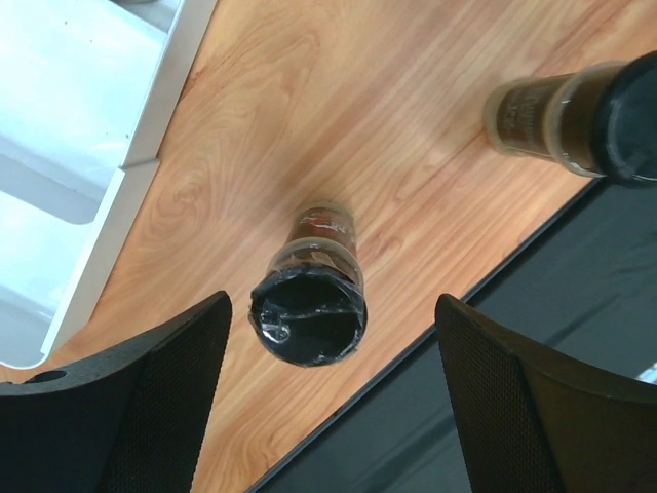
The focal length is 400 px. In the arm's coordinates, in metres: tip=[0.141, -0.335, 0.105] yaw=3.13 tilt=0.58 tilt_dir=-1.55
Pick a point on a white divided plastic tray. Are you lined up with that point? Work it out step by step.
White divided plastic tray: at (94, 69)
Spot straight below the gripper: (332, 304)
Error right in the picture ≈ -0.127 m
Error up in the picture ≈ 0.093 m
Picture right, in the arm's axes = (cos(yaw), sin(yaw)) = (cos(3.13), sin(3.13)) = (-1.000, 0.012)
Picture up, in the arm's axes = (-sin(yaw), cos(yaw)) = (-0.012, -1.000)
Move = error right × picture right + error up × picture up = -0.127 × (-1.000, 0.012) + 0.093 × (-0.012, -1.000) = (0.126, -0.095) m
New position = tip + move = (0.141, -0.335) + (0.126, -0.095) = (0.267, -0.430) m
Distance to move = √(0.126² + (-0.095)²) = 0.158 m
Lined up (within 0.02 m)? 0.158 ≥ 0.02, so no
